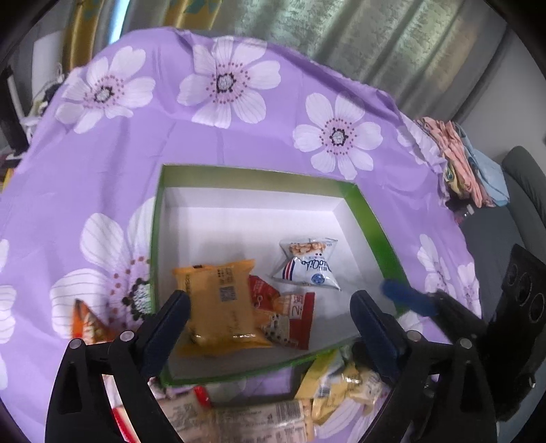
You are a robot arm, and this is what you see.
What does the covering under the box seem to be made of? Fabric
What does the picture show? Black gripper fingers reach towards an open green and white box holding a few packets, with more packets around it on a purple floral cloth.
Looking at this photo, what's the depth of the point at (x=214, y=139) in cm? 35.8
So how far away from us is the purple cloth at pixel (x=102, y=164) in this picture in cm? 22.3
